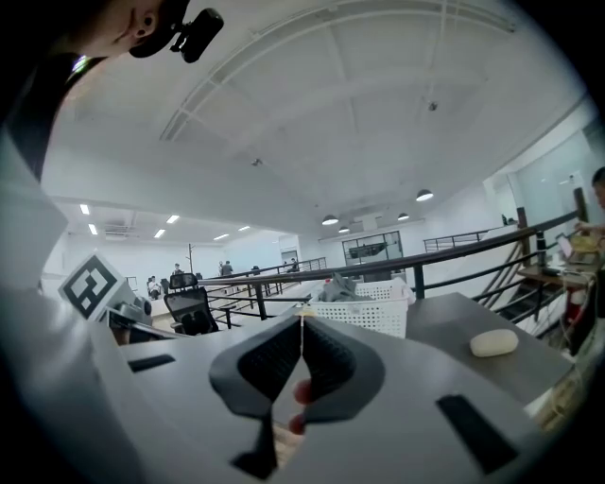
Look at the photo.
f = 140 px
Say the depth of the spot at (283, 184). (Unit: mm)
3956
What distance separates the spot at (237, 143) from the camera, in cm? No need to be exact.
228
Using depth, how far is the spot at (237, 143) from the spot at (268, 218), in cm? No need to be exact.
203
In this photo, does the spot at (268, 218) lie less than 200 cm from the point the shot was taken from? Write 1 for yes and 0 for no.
0
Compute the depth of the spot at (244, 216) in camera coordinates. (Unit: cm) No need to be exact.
315
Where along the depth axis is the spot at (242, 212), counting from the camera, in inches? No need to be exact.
121
